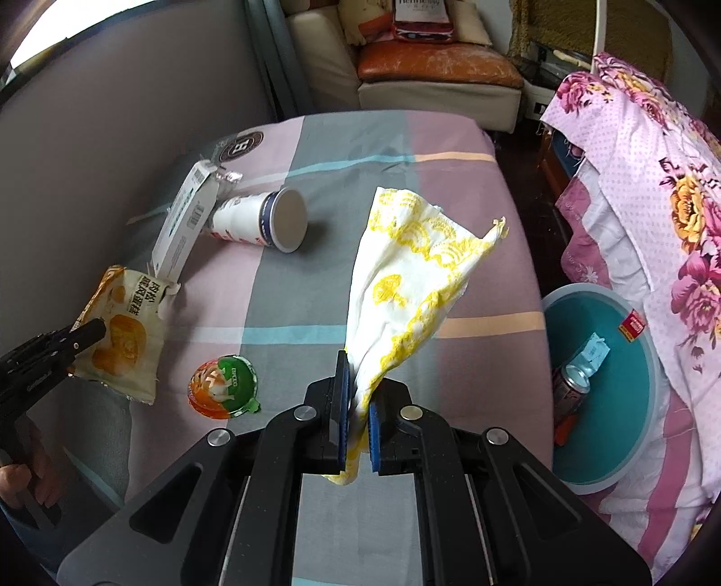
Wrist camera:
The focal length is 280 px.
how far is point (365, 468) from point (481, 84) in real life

112.5 centimeters

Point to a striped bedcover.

(451, 180)

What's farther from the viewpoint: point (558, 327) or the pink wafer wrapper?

I can't see the pink wafer wrapper here.

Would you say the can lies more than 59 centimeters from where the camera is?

No

